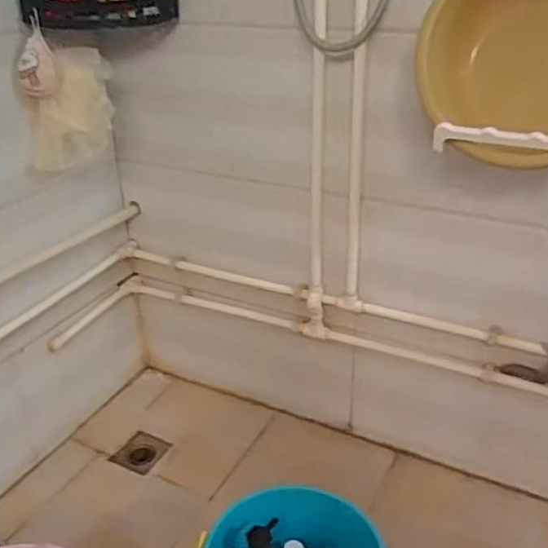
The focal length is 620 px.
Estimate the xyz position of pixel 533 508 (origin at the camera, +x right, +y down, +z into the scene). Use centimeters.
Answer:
(51.1, 46.1, 122.9)

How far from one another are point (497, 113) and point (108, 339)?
1023mm

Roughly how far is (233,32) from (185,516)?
0.952m

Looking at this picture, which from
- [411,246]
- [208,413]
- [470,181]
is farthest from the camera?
[208,413]

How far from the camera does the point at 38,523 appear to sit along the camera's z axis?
49.49 inches

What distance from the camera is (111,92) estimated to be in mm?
1303

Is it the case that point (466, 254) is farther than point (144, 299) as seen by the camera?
No

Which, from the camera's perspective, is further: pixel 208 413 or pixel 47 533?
pixel 208 413

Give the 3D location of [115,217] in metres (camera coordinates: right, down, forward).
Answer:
(-0.370, -0.132, 1.431)

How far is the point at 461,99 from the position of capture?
935 mm

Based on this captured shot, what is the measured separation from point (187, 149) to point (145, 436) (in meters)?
0.677

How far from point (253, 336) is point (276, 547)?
614 millimetres

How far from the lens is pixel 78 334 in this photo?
1411 mm

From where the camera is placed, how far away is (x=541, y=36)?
907mm

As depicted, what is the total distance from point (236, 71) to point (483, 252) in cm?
58.1

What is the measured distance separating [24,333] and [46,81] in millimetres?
503

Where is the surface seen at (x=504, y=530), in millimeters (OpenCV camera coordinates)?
(435, 484, 1180)

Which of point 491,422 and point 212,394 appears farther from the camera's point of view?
point 212,394

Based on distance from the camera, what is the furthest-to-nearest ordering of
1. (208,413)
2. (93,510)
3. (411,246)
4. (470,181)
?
(208,413)
(93,510)
(411,246)
(470,181)

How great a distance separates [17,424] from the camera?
1.288 metres

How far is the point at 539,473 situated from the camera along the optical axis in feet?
4.198

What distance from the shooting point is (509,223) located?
1039 mm

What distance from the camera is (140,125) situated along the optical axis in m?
1.338
